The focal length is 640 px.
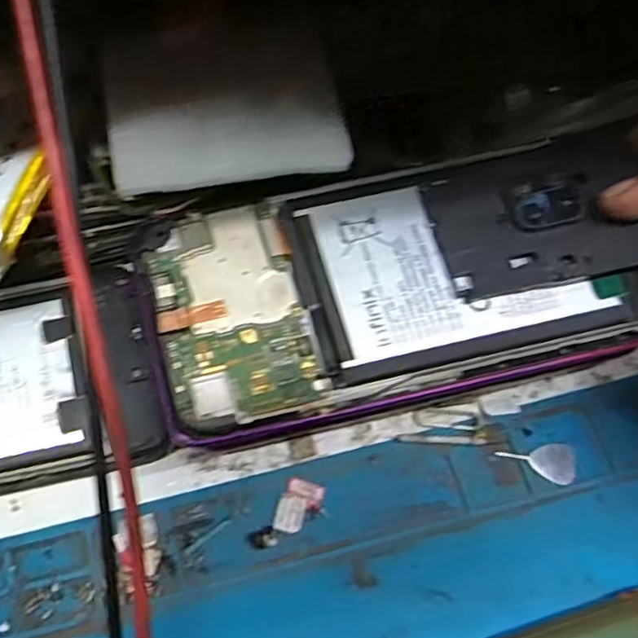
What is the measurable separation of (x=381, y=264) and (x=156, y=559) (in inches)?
4.76

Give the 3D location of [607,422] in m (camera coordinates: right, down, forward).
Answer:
(0.102, 0.039, 0.253)

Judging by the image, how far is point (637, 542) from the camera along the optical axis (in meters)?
0.237

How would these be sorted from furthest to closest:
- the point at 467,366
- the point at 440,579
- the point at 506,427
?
the point at 506,427 → the point at 440,579 → the point at 467,366

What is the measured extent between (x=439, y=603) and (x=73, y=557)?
124mm

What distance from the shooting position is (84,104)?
7.60 inches

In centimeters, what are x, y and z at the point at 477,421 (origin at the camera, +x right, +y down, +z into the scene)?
(5.5, 3.9, 24.4)

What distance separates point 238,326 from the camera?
191 mm

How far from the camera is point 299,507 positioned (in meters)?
0.222

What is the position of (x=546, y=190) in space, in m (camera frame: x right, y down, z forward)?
(0.067, -0.038, 0.214)

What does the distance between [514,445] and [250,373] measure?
110mm

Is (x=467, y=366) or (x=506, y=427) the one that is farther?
(x=506, y=427)

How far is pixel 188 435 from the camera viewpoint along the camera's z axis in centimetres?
17.8

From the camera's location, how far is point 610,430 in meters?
0.252

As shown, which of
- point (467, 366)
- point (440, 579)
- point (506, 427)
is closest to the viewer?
point (467, 366)

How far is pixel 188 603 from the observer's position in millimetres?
204

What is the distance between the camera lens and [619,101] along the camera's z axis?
24.6 centimetres

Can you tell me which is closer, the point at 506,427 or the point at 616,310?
the point at 616,310

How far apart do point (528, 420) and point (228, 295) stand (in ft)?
0.408

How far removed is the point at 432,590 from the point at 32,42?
7.81 inches

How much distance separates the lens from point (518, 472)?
23.9cm

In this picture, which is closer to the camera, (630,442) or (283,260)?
(283,260)

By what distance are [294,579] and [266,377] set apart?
77mm
